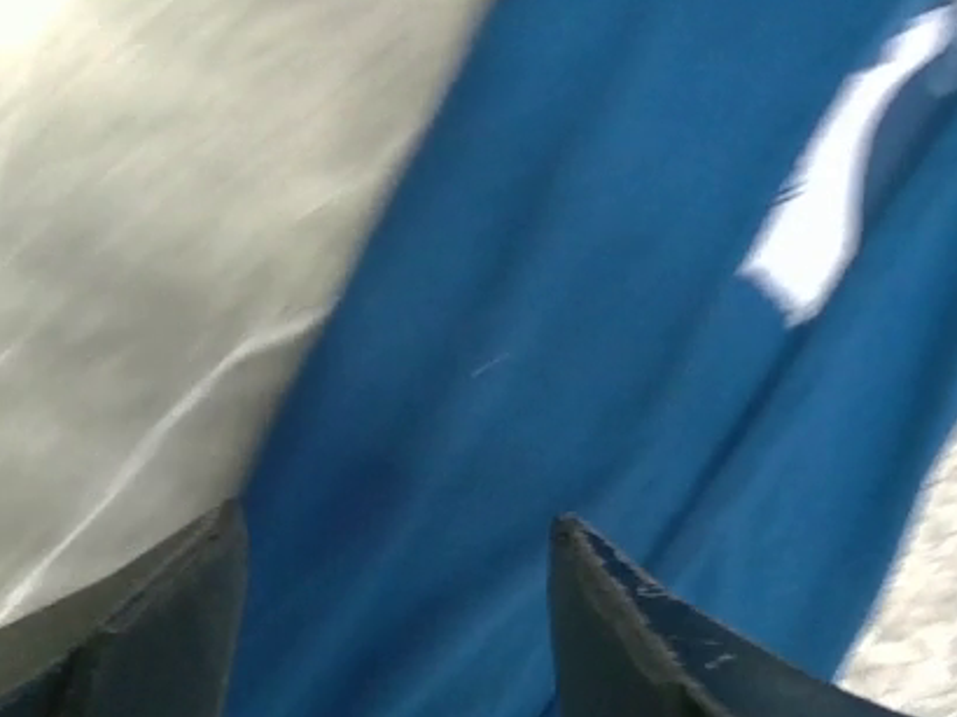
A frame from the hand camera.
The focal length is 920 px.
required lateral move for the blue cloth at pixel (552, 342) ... right
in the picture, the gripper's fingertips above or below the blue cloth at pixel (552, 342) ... below
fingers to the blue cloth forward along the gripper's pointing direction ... 79 mm
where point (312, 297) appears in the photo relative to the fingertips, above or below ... above
